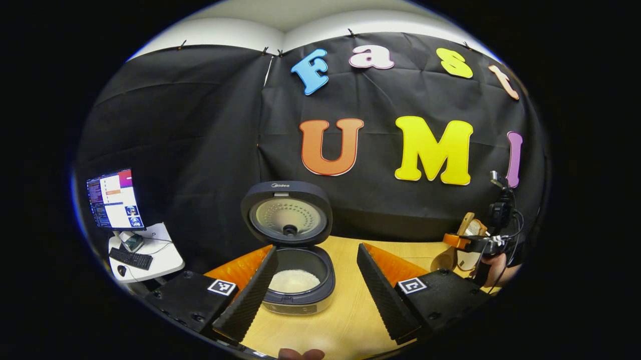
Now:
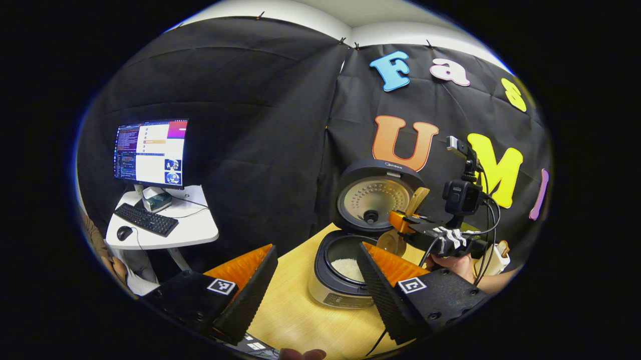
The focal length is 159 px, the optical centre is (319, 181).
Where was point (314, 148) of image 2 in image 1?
[250, 167]
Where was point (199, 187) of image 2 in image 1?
[162, 224]
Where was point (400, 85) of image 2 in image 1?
[319, 85]
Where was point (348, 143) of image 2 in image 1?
[279, 156]
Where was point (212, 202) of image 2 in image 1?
[174, 236]
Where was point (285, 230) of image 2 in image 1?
[249, 248]
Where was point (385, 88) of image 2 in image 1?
[306, 92]
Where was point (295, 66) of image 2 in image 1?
[217, 91]
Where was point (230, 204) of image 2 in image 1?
[192, 234]
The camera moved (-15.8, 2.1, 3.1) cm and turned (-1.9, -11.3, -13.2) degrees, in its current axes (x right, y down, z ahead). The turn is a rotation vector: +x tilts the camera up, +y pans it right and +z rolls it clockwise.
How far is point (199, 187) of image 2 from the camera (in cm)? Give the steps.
In image 1: (162, 224)
Lens distortion: too large to triangulate
Depth by eye ≈ 61.9 cm
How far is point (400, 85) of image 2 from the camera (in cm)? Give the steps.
In image 1: (319, 85)
Lens distortion: too large to triangulate
Depth by eye ≈ 60.0 cm
